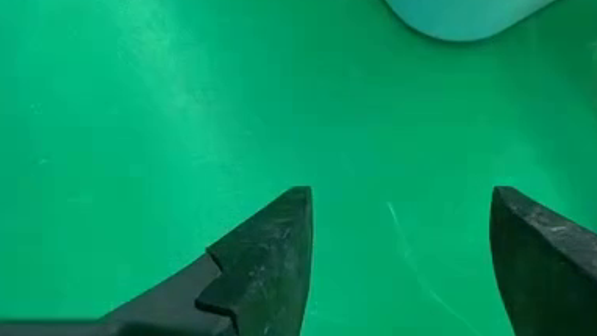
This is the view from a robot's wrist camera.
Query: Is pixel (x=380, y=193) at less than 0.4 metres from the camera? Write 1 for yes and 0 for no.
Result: 1
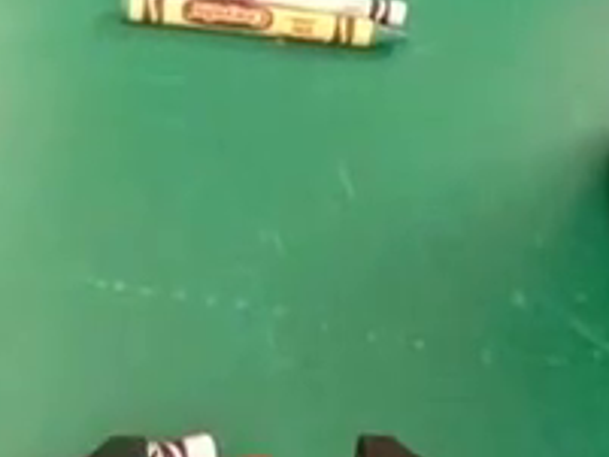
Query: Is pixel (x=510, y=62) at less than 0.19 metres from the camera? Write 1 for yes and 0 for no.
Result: 0
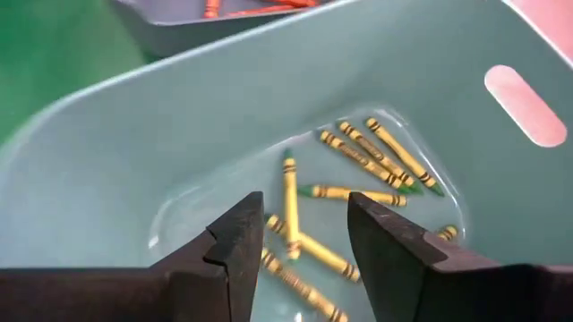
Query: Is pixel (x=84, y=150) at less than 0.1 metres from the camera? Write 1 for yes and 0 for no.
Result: 0
